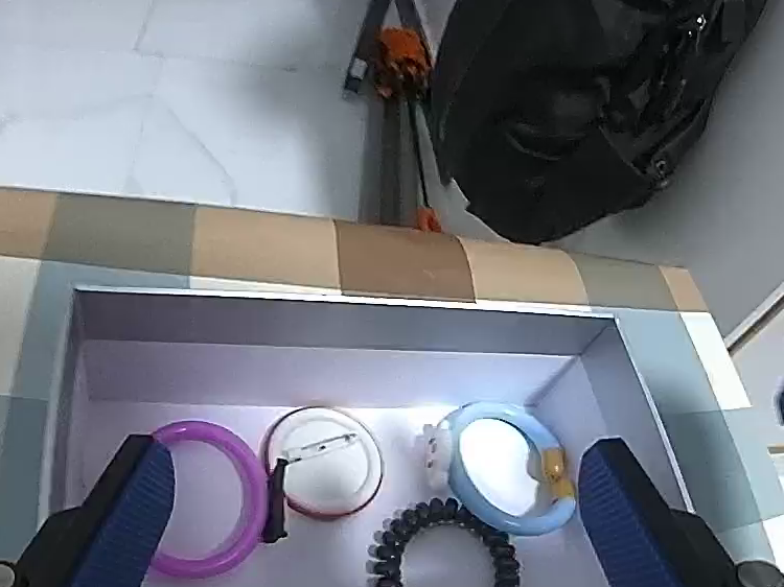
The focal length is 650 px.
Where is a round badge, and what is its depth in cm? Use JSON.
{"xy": [330, 452], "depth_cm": 21.9}
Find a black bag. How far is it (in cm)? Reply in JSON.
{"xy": [603, 15], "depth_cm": 38.7}
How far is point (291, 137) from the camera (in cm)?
99.7
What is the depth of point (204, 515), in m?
0.191
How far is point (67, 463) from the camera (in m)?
0.154
